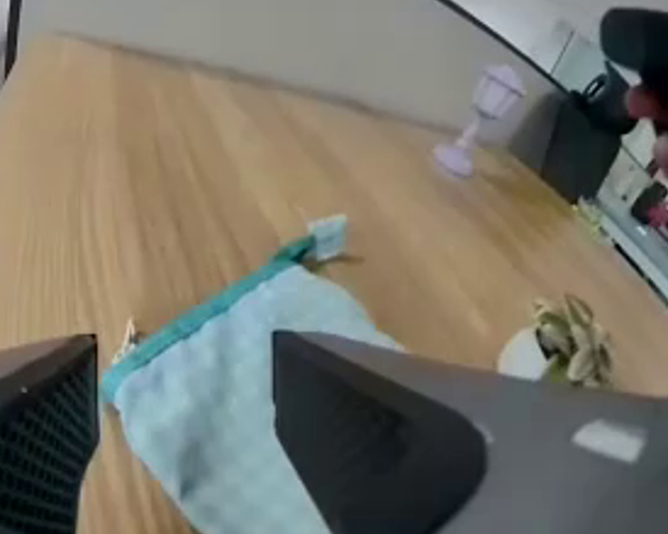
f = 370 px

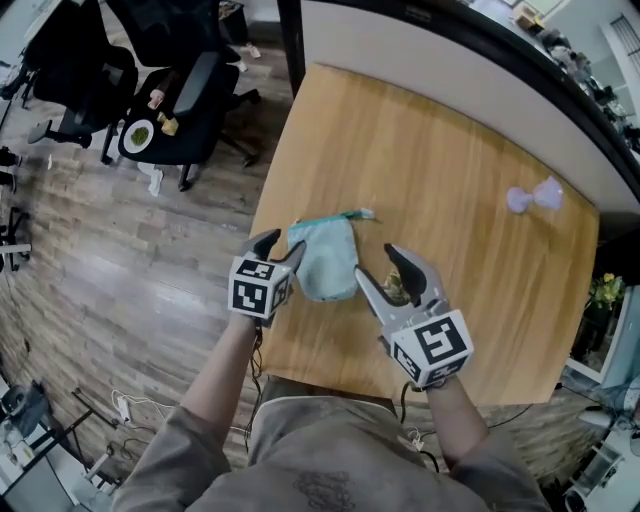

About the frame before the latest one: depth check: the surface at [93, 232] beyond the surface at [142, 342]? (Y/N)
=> Y
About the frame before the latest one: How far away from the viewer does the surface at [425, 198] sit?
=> 48 cm
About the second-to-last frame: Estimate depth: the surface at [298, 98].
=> 53 cm
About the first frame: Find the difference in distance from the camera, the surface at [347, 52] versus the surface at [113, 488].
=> 45 cm
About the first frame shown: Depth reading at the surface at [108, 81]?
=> 29 cm
